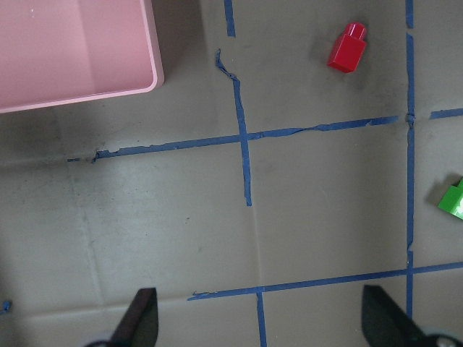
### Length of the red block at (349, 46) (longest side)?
around 6.1 cm

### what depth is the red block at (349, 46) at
around 42.3 cm

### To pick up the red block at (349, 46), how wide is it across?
around 3.5 cm

